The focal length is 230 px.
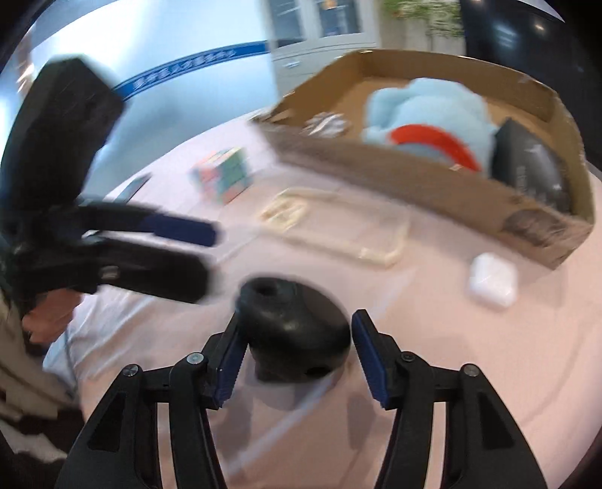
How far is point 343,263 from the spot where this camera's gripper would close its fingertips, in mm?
73

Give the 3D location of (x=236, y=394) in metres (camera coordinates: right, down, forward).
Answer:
(-0.040, 0.094, 0.125)

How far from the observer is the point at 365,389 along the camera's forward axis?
0.383 feet

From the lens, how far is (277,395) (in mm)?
122

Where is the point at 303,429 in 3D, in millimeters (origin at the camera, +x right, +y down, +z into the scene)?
(2, 105, 104)

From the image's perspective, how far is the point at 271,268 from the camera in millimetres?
198

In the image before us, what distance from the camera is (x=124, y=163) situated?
3.780 feet

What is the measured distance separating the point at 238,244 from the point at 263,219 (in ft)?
0.14

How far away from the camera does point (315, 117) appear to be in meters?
0.34

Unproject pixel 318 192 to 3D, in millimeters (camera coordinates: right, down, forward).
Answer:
(23, -66, 266)

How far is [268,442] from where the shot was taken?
0.327 feet

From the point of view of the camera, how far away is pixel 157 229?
129 millimetres

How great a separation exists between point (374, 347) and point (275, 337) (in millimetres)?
40

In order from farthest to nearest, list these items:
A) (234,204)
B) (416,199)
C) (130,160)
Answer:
(130,160), (234,204), (416,199)

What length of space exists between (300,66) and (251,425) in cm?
162.7

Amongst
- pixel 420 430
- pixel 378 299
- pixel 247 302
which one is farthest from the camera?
pixel 378 299

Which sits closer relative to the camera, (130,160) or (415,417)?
(415,417)

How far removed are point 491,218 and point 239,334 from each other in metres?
0.21

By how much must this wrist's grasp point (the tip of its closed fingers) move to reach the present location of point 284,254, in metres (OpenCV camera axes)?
(-0.014, -0.031, 0.078)

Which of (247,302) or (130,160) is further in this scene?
(130,160)

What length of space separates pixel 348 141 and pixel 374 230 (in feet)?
0.29

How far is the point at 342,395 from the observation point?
0.383 ft

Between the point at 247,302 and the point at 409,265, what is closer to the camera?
the point at 247,302

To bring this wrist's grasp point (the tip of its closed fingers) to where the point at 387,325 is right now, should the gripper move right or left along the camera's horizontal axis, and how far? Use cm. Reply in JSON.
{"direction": "right", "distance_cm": 5.9}

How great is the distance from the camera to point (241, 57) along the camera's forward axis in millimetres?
1128

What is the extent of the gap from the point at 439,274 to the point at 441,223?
6.6 cm

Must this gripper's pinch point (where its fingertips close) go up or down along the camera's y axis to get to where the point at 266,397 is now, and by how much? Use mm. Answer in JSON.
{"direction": "down", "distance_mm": 56}
